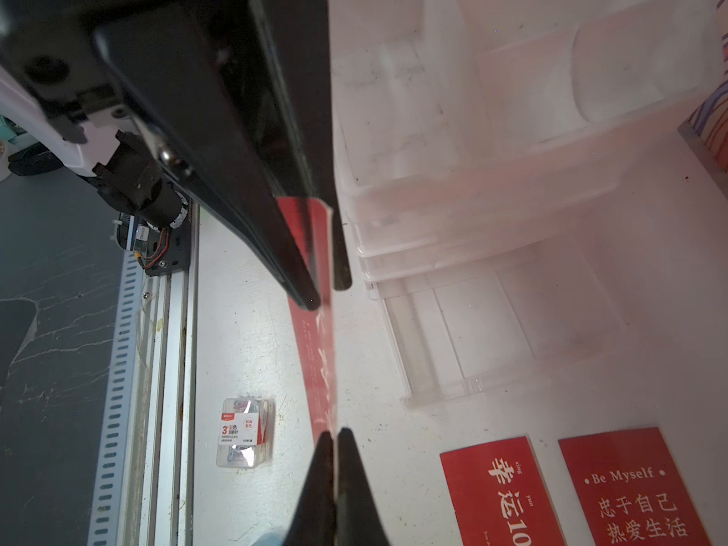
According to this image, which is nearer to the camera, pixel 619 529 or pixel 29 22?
pixel 29 22

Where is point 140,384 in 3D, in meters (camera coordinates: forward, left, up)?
(0.401, 0.312, -0.145)

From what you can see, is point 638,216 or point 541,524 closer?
point 541,524

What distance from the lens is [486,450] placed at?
1.135ft

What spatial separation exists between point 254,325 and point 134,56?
385mm

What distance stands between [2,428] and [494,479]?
2.163ft

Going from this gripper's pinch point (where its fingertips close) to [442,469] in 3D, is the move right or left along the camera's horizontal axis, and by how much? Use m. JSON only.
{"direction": "right", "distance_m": 0.092}

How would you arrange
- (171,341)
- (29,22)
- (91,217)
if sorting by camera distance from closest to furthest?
(29,22)
(171,341)
(91,217)

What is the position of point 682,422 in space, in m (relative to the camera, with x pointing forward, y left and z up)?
(0.342, -0.324, -0.142)

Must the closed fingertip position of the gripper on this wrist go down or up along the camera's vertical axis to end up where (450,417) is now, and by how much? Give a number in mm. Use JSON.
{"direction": "down", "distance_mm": 104}

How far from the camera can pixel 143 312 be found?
17.20 inches

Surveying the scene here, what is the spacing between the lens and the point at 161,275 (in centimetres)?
45.7

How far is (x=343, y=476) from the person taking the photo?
0.07m

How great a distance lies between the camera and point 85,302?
45.3 centimetres

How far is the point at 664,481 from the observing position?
32.7 centimetres

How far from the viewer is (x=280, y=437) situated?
0.37m

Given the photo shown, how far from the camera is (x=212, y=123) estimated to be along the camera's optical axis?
0.251ft

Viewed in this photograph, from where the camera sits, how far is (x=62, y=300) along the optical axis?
459mm

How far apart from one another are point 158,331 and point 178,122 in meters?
0.45

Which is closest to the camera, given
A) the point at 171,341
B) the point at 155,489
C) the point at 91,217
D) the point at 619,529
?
the point at 619,529

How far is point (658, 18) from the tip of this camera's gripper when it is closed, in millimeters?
302

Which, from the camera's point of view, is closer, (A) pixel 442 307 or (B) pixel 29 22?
(B) pixel 29 22

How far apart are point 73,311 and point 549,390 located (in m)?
0.68

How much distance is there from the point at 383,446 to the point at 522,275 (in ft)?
0.85

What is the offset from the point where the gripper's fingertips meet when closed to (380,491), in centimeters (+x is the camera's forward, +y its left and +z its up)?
(24.6, -2.4, -17.5)

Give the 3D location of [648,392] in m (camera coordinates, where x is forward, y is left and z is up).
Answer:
(0.354, -0.301, -0.119)

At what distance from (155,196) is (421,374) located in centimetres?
43.9
